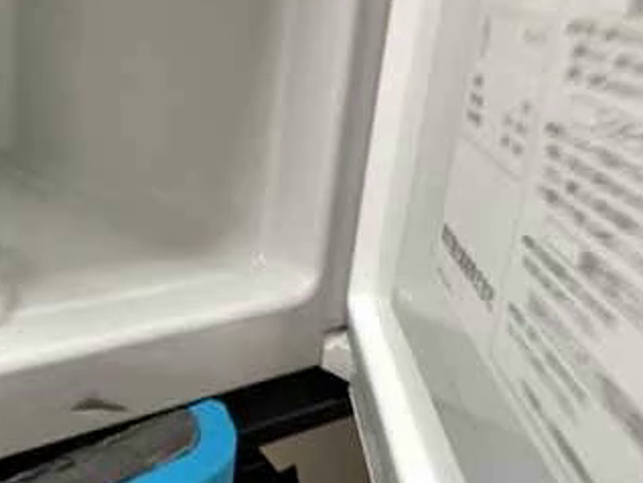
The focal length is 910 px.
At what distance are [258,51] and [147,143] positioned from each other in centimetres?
8.5

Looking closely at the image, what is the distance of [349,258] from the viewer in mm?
358

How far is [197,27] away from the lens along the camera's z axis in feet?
1.279

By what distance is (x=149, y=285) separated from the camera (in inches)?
13.75

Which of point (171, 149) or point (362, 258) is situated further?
point (171, 149)

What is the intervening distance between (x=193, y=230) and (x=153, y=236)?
22 millimetres

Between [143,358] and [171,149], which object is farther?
[171,149]

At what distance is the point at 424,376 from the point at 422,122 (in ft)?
0.275

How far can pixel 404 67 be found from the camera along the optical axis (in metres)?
0.311

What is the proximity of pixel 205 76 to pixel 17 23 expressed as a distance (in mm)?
165

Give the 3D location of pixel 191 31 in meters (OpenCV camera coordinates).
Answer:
(-0.055, -0.089, 0.392)

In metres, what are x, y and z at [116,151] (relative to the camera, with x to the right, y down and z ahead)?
(-0.099, -0.044, 0.439)

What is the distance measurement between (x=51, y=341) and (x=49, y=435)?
0.100 feet

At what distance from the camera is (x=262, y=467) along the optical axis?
352mm

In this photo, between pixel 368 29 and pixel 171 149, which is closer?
pixel 368 29

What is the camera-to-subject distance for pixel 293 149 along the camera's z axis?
1.167ft

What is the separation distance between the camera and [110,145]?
1.448 ft

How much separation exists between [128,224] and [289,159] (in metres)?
0.103

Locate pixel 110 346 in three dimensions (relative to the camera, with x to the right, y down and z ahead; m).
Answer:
(-0.070, 0.034, 0.296)

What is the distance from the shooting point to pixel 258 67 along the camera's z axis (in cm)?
36.5

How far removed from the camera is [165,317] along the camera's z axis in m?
0.318
